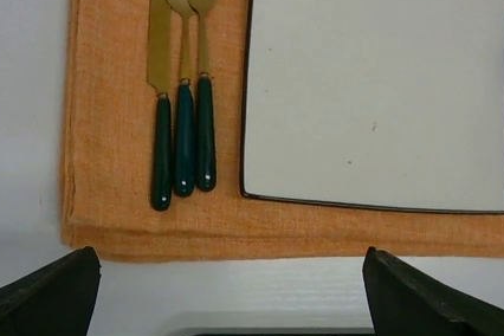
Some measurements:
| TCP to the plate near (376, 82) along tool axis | 22.2 centimeters |
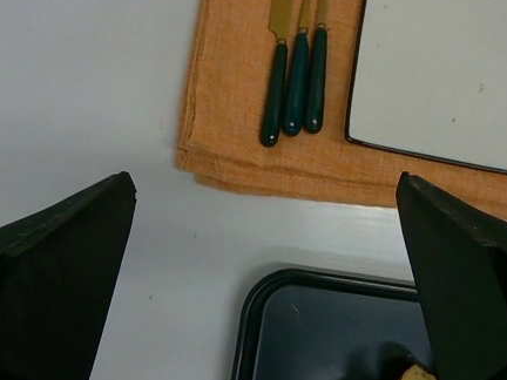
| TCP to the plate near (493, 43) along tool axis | 20.5 centimeters |
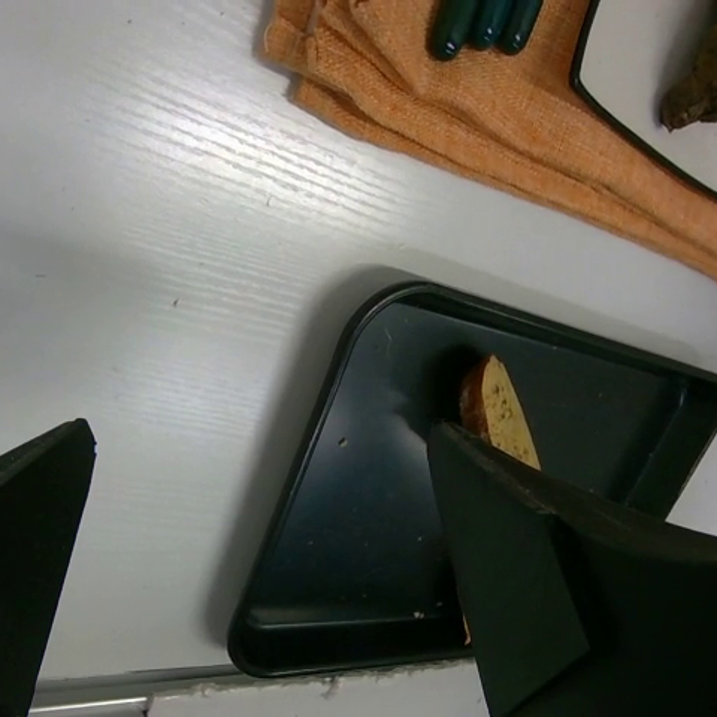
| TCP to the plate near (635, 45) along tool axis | 20.2 centimeters |
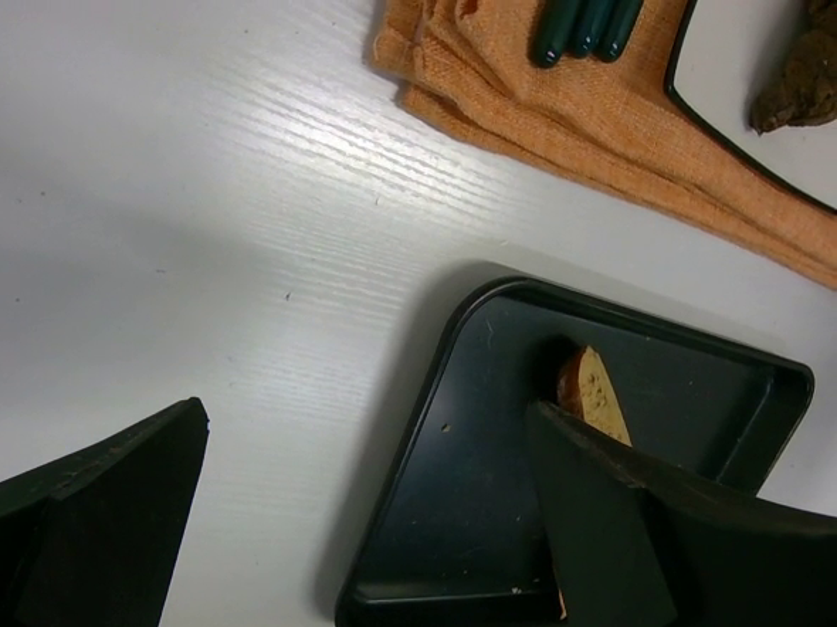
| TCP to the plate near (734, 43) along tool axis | 20.2 centimeters |
